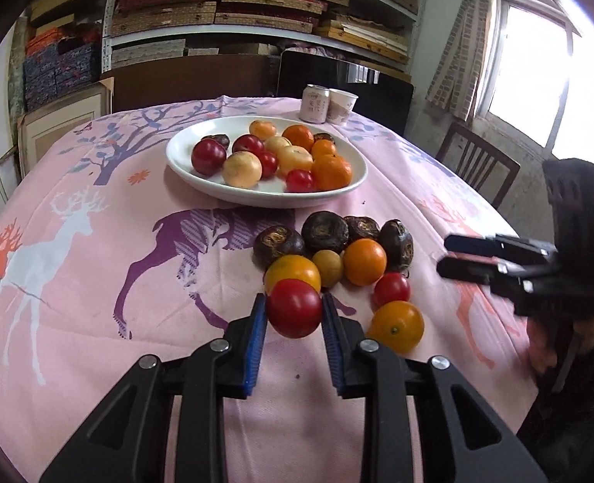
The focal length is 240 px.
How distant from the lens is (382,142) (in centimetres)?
46.3

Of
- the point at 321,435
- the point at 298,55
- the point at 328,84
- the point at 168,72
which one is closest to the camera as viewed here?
the point at 321,435

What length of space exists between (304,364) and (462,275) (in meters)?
0.122

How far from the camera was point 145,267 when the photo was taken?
160 millimetres

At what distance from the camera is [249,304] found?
0.520 ft

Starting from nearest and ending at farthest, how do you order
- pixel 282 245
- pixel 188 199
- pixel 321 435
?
pixel 321 435, pixel 282 245, pixel 188 199

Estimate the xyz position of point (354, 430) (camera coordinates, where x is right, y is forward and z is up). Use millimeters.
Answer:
(34, 101, -108)

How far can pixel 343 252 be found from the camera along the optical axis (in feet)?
0.656

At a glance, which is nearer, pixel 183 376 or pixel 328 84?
pixel 183 376

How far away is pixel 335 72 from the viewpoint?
1.060 m

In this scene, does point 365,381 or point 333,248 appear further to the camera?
point 333,248

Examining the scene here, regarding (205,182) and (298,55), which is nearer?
(205,182)

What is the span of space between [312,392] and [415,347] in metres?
0.083

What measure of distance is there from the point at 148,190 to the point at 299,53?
1.156 m

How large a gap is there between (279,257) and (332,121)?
47.7cm

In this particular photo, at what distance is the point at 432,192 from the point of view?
0.335 metres

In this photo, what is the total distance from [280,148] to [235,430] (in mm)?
282

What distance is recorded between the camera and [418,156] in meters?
0.450

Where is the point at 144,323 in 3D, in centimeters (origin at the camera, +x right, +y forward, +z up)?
(-10.2, 12.9, -5.5)

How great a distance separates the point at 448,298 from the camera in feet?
0.598

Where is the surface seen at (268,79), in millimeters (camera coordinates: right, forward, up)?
(-149, 1044, 863)

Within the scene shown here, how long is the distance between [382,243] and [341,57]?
5.098 feet

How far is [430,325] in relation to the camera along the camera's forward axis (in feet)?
0.526
